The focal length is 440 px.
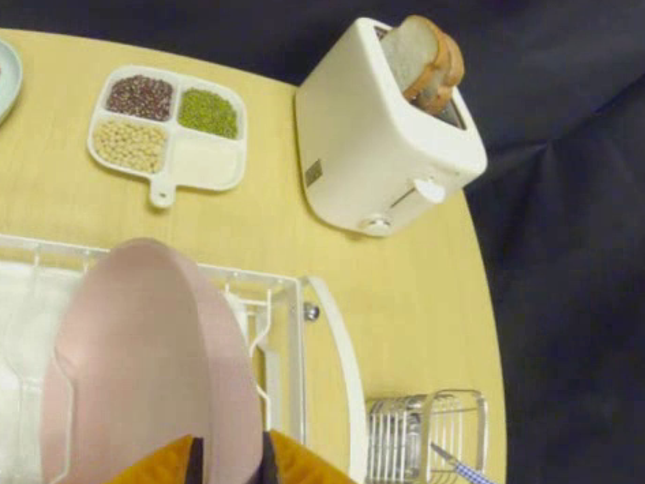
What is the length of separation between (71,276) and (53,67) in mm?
315

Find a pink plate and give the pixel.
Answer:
[145,370]

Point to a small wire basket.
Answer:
(426, 439)

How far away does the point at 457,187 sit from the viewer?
16.29 inches

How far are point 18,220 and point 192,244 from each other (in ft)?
0.53

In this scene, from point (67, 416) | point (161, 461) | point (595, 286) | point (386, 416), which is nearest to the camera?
point (161, 461)

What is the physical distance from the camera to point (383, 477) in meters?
0.32

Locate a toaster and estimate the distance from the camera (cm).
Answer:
(381, 134), 37.2 cm

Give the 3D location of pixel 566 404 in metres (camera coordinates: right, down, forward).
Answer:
(0.522, 0.356, 0.737)

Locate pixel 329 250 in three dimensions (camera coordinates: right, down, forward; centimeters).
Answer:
(0.8, 1.0, 47.8)

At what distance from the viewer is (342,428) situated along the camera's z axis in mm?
383

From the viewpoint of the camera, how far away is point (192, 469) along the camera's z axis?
10.9 centimetres

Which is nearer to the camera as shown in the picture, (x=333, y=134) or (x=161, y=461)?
(x=161, y=461)

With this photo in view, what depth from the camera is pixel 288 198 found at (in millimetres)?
485

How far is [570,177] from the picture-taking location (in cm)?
82.5

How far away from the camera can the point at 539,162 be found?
0.89 meters

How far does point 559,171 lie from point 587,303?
319mm

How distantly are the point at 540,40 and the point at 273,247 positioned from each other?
64.1 centimetres

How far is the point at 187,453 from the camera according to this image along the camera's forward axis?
11.8 cm

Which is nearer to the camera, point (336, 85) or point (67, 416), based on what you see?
point (67, 416)
